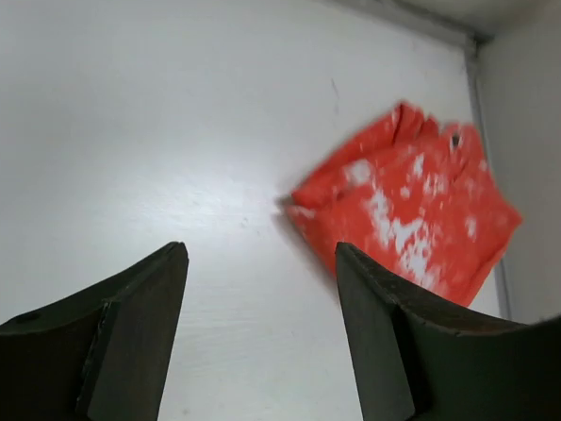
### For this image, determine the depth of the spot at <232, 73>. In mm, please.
393 millimetres from the camera.

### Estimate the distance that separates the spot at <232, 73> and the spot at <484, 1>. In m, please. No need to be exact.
I'd say 0.45 metres.

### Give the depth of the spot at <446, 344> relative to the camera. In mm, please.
56 millimetres.

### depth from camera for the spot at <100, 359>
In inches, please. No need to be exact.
Around 3 inches.

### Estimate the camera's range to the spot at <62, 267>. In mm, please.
Roughly 290 millimetres from the viewpoint.

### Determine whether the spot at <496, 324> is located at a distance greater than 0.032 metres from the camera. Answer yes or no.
yes

